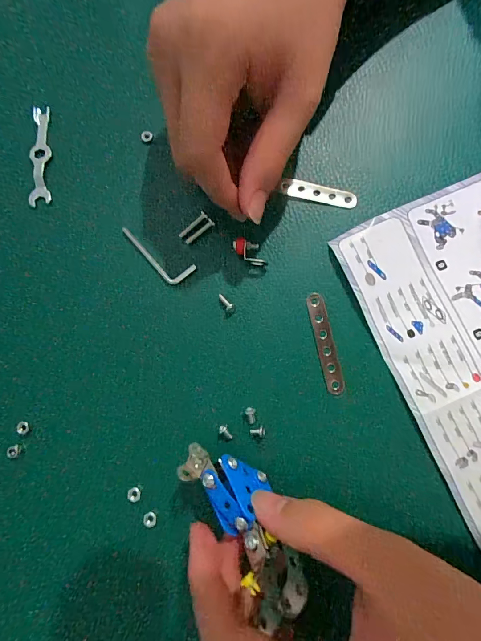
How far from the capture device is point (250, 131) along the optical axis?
0.17 meters

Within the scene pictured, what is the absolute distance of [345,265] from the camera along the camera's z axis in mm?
210

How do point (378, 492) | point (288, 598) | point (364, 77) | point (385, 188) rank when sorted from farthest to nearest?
point (385, 188) > point (364, 77) > point (378, 492) > point (288, 598)

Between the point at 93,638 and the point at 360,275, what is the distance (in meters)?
0.27

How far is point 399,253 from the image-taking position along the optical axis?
0.697ft

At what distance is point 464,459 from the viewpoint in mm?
194

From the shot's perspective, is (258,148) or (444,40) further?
(444,40)

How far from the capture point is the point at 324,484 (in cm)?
20.8

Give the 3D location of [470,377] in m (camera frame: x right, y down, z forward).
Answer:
(0.132, 0.033, 0.202)

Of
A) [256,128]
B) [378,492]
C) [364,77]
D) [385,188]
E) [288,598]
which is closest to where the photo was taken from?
[288,598]

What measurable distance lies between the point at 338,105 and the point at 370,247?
10.4 centimetres

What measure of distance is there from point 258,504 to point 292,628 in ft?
0.15

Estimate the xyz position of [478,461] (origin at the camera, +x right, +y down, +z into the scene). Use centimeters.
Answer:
(13.1, 7.8, 19.5)

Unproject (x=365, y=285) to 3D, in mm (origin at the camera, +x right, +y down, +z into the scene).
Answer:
(74, -21, 209)

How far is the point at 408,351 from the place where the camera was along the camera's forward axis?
20.6 cm

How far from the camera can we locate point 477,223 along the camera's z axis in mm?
216

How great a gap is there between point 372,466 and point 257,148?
0.18 metres

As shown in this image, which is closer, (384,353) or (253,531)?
(253,531)

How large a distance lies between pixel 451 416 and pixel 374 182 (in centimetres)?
16.8

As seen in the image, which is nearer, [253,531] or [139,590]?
[253,531]

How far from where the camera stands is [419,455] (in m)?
0.20

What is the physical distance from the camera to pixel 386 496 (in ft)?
0.66

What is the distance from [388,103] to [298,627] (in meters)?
0.30
